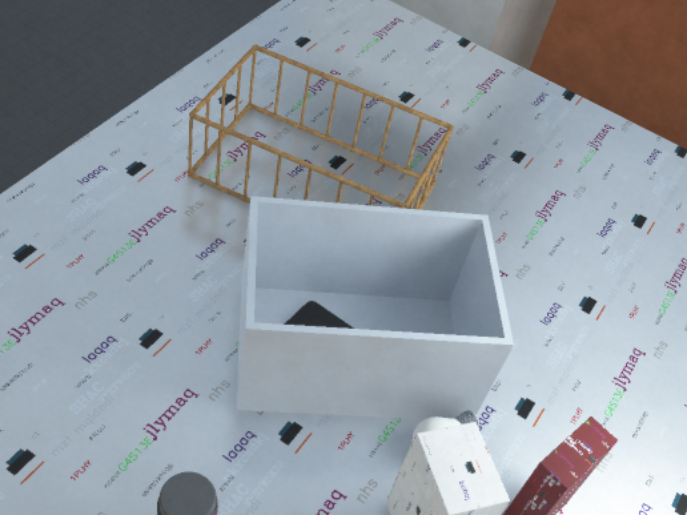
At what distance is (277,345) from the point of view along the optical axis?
3.141ft

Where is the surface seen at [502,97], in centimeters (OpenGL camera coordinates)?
(28.2, 28.3, -155.4)

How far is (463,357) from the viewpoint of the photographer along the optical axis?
0.990 metres

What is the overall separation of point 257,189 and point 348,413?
0.401 metres

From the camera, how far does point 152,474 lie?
98.7 cm

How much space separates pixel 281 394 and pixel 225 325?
0.151 metres

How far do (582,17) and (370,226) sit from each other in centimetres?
115.2

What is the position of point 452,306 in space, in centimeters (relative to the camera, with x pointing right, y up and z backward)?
(15.0, -6.8, -120.5)

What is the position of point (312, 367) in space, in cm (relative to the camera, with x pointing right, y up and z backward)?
(-3.6, -12.7, -99.4)

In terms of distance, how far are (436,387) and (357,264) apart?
0.686 feet

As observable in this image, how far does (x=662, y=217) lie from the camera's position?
4.633ft

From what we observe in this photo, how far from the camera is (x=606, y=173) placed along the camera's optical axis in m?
1.462

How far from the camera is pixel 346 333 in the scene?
37.36 inches

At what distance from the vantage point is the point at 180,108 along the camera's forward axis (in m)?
1.402

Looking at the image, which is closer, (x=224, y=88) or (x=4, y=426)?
(x=4, y=426)

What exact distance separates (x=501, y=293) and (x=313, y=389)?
249mm

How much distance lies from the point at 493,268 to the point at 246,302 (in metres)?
0.303

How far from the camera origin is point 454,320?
1.187m

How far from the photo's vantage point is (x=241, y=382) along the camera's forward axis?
3.320 ft
